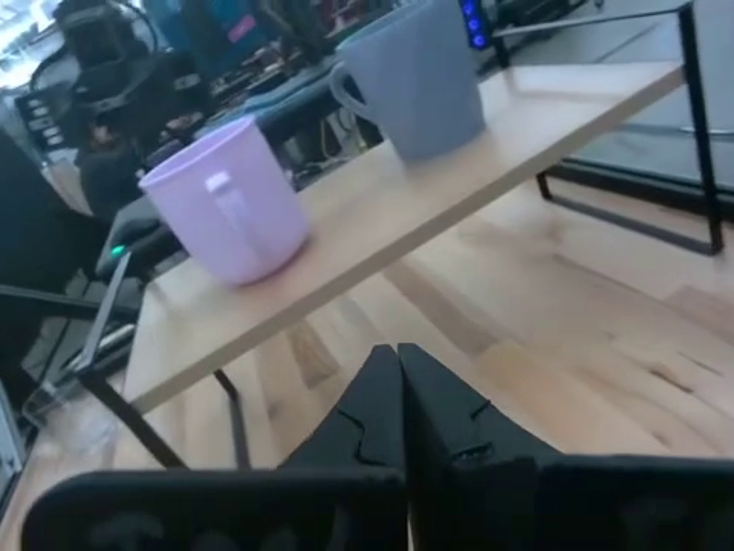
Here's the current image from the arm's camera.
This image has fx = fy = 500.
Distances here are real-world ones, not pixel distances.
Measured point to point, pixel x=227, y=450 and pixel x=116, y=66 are 15.1 inches apart.
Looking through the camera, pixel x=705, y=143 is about 13.1 inches away.
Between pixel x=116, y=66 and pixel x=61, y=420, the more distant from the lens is pixel x=61, y=420.
